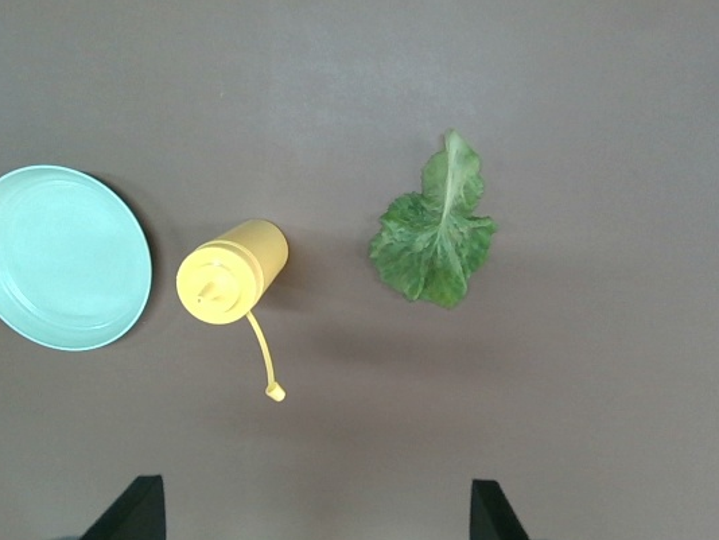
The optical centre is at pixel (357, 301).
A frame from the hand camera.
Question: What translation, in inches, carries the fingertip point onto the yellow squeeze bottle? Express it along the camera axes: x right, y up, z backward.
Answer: (-3.3, 3.2, -8.9)

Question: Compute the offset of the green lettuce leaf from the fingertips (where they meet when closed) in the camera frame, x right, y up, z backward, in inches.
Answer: (3.5, 5.1, -14.2)

